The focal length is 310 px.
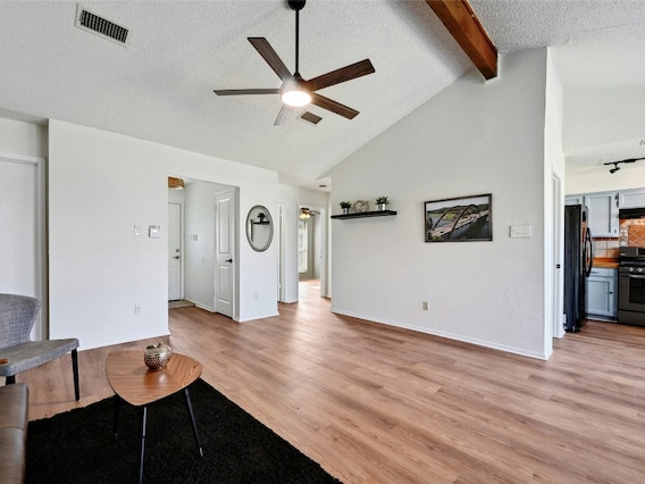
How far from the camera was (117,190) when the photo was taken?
3.52 m

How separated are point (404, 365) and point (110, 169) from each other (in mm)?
3858

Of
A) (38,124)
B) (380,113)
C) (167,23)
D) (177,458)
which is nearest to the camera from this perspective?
(177,458)

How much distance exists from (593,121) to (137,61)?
5107mm

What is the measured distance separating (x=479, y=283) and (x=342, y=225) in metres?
2.25

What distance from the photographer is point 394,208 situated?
4.57m

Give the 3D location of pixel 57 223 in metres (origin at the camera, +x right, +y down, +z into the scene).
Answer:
(-2.80, -0.20, 3.13)

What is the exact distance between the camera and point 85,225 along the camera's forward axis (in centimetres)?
330

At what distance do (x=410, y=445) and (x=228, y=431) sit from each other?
1101 mm

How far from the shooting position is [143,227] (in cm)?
373

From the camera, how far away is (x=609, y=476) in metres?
1.66

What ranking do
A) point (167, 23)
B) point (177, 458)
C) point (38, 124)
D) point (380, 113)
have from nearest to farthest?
point (177, 458) → point (167, 23) → point (38, 124) → point (380, 113)

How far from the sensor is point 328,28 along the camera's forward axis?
279 cm

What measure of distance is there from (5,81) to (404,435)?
425 cm

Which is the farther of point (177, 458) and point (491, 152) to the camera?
point (491, 152)

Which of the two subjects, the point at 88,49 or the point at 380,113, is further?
the point at 380,113

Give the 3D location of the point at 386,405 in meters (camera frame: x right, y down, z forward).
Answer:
(0.46, 1.19, 2.28)

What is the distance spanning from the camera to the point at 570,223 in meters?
4.31

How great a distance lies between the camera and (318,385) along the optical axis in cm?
256

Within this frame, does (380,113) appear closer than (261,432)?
No

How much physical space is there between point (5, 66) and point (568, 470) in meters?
4.83

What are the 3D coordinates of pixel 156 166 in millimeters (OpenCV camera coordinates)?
(-2123, -959, 3837)

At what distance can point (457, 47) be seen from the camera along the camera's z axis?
3455 millimetres
